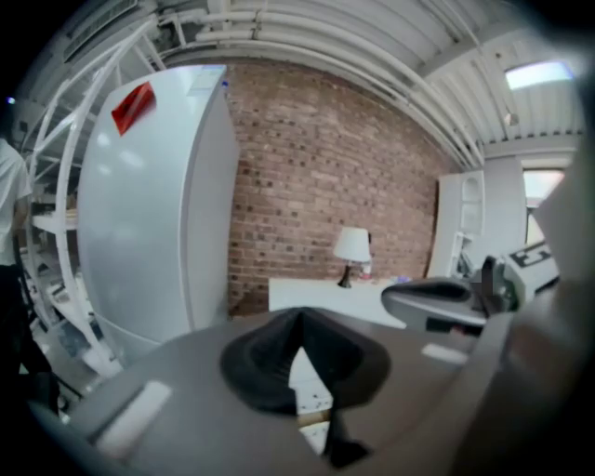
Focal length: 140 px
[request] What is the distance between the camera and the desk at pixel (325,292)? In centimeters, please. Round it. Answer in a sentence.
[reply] The desk at pixel (325,292) sits about 72 cm away.
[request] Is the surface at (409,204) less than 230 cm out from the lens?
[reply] yes
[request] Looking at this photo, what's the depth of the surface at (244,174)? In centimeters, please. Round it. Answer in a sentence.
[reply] The surface at (244,174) sits about 80 cm away.
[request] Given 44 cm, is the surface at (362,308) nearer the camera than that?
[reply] no
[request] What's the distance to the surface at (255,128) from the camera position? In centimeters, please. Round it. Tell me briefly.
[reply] 77 cm.
